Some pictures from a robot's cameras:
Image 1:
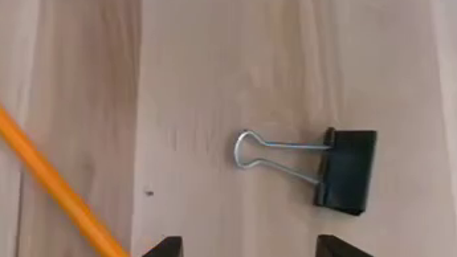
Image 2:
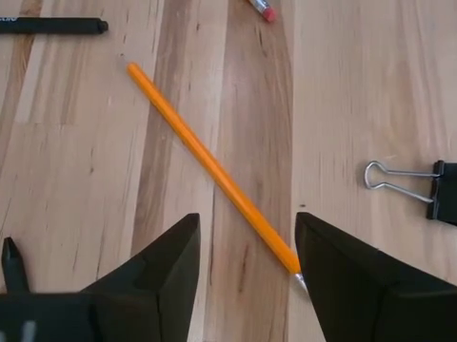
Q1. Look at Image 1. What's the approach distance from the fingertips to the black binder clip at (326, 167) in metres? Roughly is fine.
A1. 0.07 m

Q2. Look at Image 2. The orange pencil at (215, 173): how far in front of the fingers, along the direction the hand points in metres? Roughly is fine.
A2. 0.07 m

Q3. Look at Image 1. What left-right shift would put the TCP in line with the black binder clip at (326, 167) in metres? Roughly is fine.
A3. right: 0.03 m

